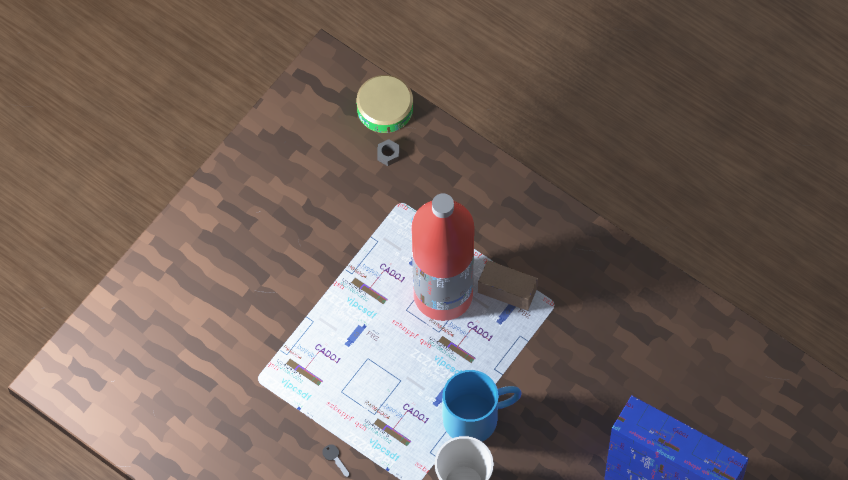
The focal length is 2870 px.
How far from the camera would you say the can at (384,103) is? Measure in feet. 14.2 ft.
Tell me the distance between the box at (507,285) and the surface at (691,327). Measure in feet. 0.9 ft.
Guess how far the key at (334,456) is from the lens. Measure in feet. 13.5 ft.
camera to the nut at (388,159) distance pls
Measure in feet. 14.1 ft.
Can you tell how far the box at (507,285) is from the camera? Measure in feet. 13.7 ft.
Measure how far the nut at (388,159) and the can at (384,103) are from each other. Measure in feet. 0.3 ft.
